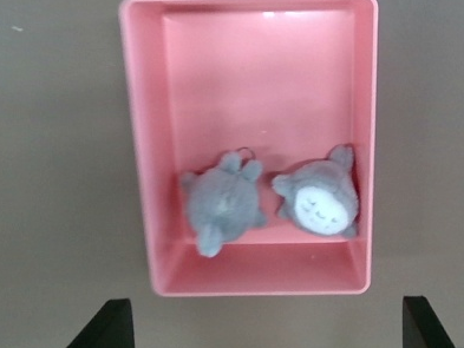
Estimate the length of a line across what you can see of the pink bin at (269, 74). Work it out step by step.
True size ≈ 24.3 cm
Opposite edges: (136, 147), (373, 142)
Size in the image = sqrt((373 - 136)^2 + (147 - 142)^2) = 237 px
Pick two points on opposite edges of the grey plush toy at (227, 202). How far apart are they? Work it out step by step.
True size ≈ 8.2 cm
Opposite edges: (188, 214), (257, 193)
Size in the image = sqrt((257 - 188)^2 + (214 - 193)^2) = 72 px
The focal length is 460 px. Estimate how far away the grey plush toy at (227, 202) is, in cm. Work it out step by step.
Distance from the camera = focal length * true size / size in the image = 460 * 8.2 / 72 = 52.4 cm
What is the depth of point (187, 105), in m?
0.549
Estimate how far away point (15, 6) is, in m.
0.516
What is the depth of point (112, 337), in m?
0.132
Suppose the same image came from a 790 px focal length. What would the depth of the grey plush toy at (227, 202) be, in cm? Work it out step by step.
Distance from the camera = focal length * true size / size in the image = 790 * 8.2 / 72 = 90.0 cm
